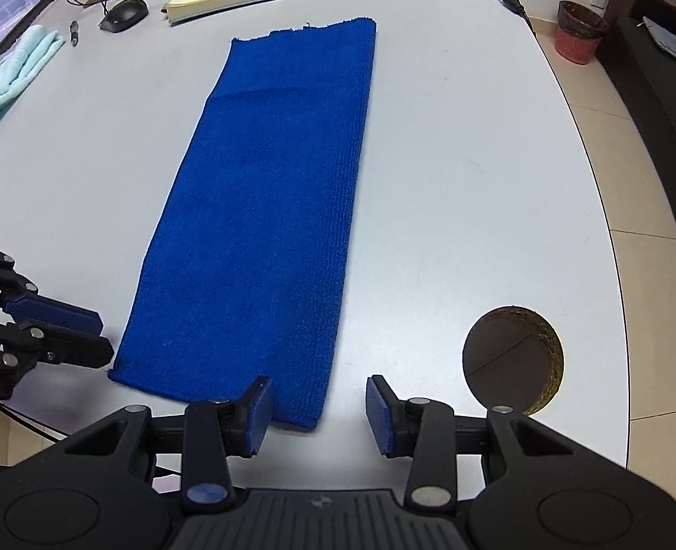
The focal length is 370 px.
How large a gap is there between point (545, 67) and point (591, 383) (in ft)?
0.917

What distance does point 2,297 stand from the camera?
14.8 centimetres

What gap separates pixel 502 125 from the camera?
0.249 m

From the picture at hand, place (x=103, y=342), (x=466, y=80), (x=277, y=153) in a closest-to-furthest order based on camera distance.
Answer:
1. (x=103, y=342)
2. (x=277, y=153)
3. (x=466, y=80)

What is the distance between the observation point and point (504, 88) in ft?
0.874

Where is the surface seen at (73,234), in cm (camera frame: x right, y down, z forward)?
(-20.9, -3.5, 24.7)

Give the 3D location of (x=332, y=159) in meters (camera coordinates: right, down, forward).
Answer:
(-0.003, -0.075, 0.241)

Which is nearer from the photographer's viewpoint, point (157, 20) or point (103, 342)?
point (103, 342)

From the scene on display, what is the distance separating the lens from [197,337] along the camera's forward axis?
7.90 inches

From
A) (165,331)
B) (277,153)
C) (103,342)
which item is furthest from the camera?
(277,153)

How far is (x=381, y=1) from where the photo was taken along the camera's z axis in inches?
13.39

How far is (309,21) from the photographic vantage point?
0.330 meters

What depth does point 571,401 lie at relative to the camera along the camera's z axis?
0.560ft

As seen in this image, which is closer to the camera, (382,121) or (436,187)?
(436,187)

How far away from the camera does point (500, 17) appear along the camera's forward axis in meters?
0.318

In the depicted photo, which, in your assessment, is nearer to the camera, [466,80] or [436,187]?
[436,187]

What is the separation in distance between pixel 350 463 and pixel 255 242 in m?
0.135

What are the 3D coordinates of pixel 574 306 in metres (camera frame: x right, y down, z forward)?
(0.139, 0.017, 0.192)

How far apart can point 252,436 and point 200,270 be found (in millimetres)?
146

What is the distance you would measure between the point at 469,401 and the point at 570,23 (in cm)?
191.3

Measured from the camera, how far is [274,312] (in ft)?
0.663

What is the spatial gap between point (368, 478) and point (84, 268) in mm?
236

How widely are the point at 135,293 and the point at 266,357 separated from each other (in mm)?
100
